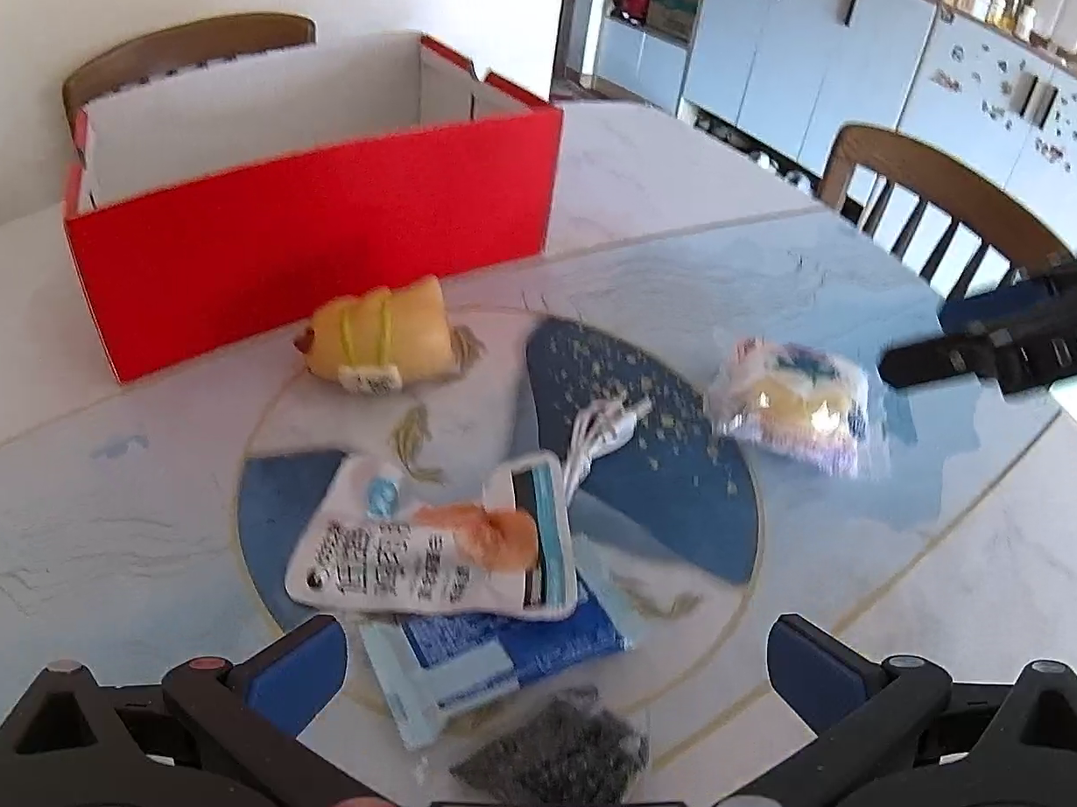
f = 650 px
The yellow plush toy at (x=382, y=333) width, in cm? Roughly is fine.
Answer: 5 centimeters
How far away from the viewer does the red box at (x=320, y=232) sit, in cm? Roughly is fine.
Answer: 31 centimeters
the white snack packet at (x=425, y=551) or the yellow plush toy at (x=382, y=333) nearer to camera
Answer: the white snack packet
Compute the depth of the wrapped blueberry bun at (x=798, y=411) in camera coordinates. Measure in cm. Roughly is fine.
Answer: 29 centimeters
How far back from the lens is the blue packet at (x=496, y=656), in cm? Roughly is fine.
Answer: 22 centimeters
